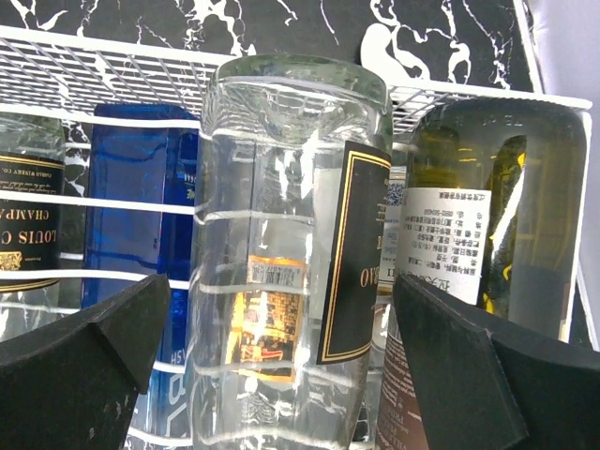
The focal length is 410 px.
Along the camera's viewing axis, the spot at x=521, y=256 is 16.3 cm out.
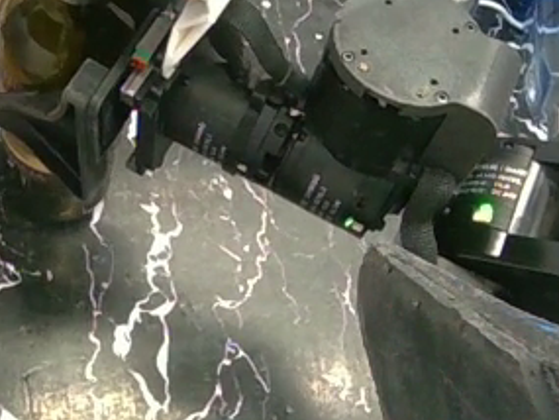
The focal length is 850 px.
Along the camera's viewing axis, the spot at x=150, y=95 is 36.0 cm out.
